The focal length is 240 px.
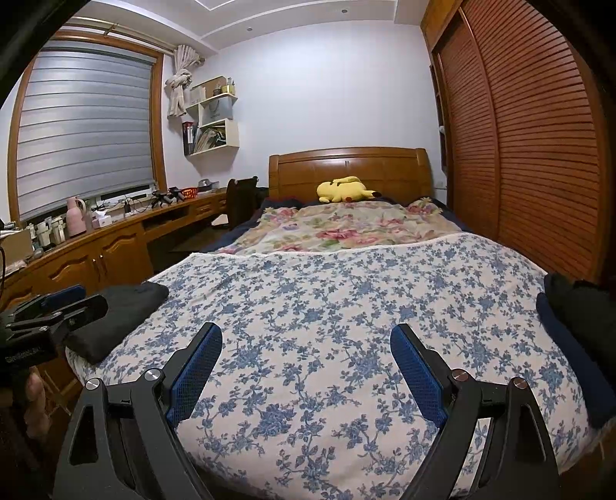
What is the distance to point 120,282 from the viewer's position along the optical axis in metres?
1.017

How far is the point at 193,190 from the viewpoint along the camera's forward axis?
1.902 metres

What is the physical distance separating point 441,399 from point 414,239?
992 millimetres

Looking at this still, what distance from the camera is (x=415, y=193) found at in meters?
1.780

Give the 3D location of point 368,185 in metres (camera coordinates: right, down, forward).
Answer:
(0.488, -0.624, 1.859)

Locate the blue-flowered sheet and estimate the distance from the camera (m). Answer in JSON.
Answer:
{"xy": [308, 307], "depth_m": 0.581}

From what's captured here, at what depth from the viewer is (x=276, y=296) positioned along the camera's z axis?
0.644m

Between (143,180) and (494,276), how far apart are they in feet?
7.607

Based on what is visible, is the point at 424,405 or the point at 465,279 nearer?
the point at 424,405

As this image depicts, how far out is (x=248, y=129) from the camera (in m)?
2.015

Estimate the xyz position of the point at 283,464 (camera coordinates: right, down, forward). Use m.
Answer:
(-0.031, 0.248, 0.209)

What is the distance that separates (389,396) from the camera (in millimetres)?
299

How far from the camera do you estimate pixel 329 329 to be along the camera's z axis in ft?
1.623

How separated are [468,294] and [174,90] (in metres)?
2.485

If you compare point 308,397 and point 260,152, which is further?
point 260,152

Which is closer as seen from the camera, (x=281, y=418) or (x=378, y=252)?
(x=281, y=418)

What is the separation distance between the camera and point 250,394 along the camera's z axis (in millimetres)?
320

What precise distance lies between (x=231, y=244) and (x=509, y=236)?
1.341 meters
